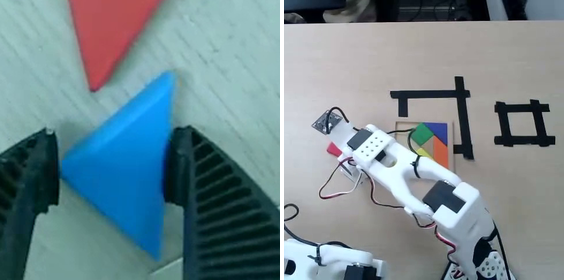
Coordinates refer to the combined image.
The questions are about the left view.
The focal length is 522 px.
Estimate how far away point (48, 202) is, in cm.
12.0
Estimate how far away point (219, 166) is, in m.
0.108
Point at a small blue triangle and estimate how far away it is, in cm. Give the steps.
Pixel: (122, 180)
Opposite edges: (63, 157), (164, 165)
Apparent span = sqrt((164 - 63)^2 + (165 - 157)^2) = 101 px
True span: about 2.3 cm
Depth = focal length * true span / apparent span = 522 * 2.3 / 101 = 11.9 cm
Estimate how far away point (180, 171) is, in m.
0.112
